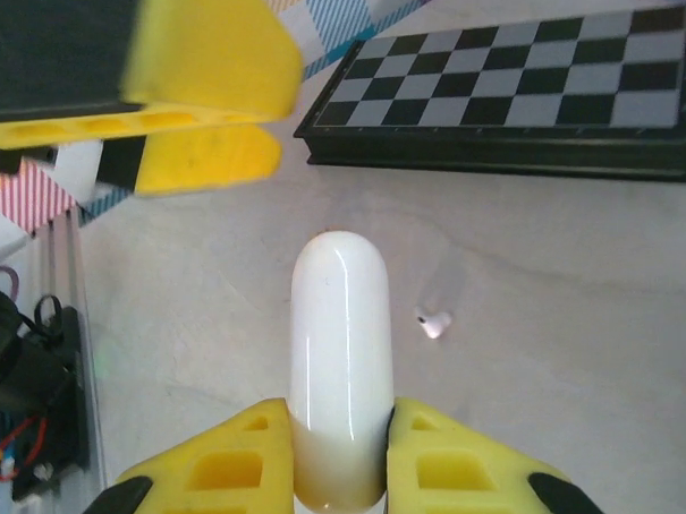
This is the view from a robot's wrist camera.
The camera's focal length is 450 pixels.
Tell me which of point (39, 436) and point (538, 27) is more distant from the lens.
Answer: point (538, 27)
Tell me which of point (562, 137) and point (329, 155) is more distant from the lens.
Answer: point (329, 155)
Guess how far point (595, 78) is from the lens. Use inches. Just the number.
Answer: 15.1
